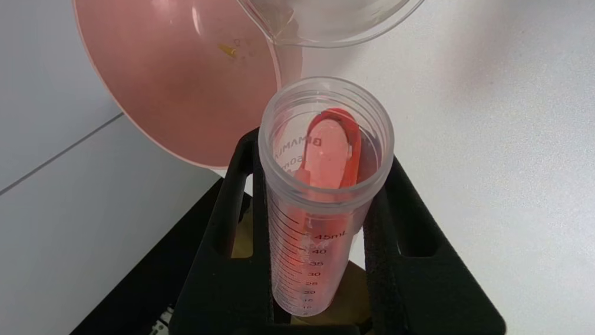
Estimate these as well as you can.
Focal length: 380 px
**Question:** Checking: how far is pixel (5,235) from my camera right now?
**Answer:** 356 mm

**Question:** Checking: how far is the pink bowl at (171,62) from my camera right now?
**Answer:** 277 mm

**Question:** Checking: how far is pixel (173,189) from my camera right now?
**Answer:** 673 mm

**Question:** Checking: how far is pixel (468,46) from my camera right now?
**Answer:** 208 mm

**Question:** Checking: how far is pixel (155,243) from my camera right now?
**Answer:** 732 mm

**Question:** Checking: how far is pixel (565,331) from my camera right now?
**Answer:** 301 mm

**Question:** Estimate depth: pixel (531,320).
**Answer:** 311 mm

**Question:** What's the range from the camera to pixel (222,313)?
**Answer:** 69 mm

